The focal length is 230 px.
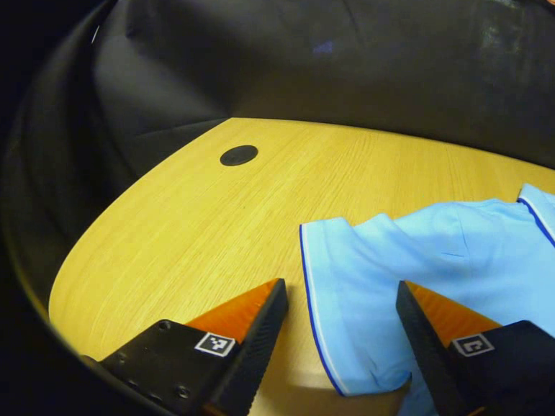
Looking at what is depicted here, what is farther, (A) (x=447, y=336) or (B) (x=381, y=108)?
(B) (x=381, y=108)

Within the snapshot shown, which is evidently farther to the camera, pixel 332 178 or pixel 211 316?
pixel 332 178

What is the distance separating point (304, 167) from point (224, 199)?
0.089 metres

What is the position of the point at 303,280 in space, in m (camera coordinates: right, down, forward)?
(0.015, 0.054, 0.145)

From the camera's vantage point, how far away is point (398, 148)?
234 mm

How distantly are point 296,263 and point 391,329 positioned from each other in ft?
0.254

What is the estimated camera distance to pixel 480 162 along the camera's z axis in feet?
0.632

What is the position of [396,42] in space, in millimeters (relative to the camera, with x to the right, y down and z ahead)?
(121, -221, 174)

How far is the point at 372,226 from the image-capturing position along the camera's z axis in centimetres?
15.9

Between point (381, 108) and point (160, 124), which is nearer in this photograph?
point (381, 108)

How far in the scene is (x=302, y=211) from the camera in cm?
18.5

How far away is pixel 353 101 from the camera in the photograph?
0.874 ft

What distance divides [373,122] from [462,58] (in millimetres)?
163

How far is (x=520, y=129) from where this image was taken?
158 millimetres

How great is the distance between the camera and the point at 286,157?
0.252 meters

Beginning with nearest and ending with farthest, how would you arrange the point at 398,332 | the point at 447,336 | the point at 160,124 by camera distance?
the point at 447,336 < the point at 398,332 < the point at 160,124

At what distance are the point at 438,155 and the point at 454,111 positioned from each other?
7.9cm

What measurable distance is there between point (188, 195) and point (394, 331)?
0.224 metres

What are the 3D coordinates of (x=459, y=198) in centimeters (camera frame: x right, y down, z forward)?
(16.0, -0.8, 15.8)

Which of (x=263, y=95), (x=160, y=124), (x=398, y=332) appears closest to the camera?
(x=398, y=332)

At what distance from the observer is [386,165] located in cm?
21.3

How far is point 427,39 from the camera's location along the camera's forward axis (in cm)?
15.0

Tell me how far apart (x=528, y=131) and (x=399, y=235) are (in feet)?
0.917
